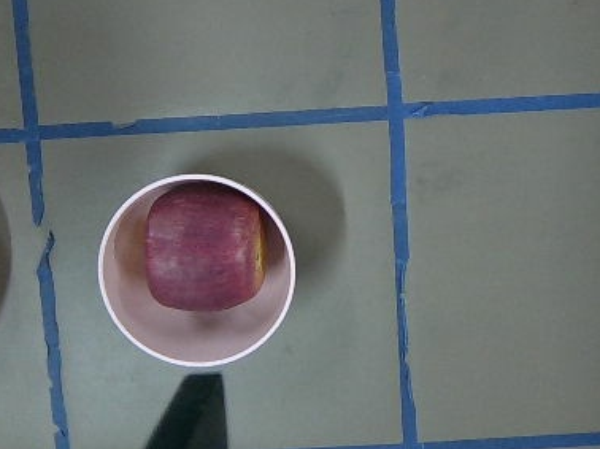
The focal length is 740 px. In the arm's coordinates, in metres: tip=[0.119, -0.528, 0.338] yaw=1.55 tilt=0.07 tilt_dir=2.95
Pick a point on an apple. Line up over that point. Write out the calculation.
Apple: pixel (205, 229)
Going straight down, the gripper lands at: (407, 191)
Offset right in the picture ≈ -0.127 m
Offset up in the picture ≈ -0.016 m
Picture right, in the arm's axes = (cos(yaw), sin(yaw)) = (cos(1.55), sin(1.55)) = (0.021, 1.000)
Picture up, in the arm's axes = (-sin(yaw), cos(yaw)) = (-1.000, 0.021)
Move = offset right × picture right + offset up × picture up = -0.127 × (0.021, 1.000) + (-0.016) × (-1.000, 0.021) = (0.013, -0.127) m
New position = tip + move = (0.119, -0.528) + (0.013, -0.127) = (0.132, -0.655) m
Distance to move = √(0.013² + (-0.127)²) = 0.128 m
Lined up before moving (within 0.02 m)? 0.128 ≥ 0.02, so no
